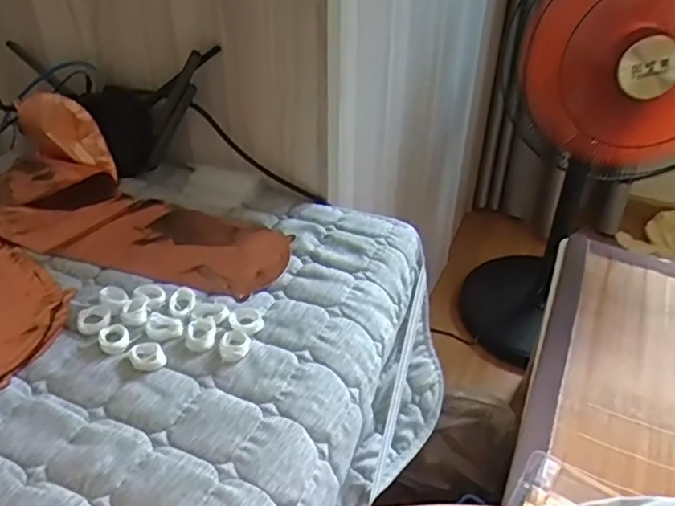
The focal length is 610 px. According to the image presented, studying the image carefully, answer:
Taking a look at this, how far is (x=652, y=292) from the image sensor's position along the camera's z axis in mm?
1184

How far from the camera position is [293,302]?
61.8cm

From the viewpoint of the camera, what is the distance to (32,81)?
32.01 inches

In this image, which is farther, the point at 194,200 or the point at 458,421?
the point at 458,421

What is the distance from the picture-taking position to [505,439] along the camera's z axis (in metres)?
1.235

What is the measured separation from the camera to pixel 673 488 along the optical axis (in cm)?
87.3

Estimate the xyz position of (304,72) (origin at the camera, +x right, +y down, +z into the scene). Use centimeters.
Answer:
(-3.6, -19.8, 67.4)

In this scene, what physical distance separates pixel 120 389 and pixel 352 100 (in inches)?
17.37

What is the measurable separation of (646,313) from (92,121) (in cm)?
99.5

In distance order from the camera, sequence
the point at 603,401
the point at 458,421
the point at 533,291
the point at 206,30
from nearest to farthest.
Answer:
the point at 206,30
the point at 603,401
the point at 458,421
the point at 533,291

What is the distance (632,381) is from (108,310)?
0.840m

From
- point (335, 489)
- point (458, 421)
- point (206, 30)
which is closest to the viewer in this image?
point (335, 489)

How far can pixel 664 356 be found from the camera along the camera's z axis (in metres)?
1.092

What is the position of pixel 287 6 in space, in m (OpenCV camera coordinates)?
(-0.052, -0.256, 0.638)

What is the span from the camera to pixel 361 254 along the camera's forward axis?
67.7cm

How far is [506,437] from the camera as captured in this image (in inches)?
48.67

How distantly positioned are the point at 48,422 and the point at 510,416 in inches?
37.93

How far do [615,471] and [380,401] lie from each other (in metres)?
0.389

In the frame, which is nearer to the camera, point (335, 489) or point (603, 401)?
point (335, 489)

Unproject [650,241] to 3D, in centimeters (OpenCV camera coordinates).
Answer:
(104.7, -3.9, 205.5)

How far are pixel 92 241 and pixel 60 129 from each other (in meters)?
0.180

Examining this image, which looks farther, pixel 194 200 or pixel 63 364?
pixel 194 200

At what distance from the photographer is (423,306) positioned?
2.560 feet
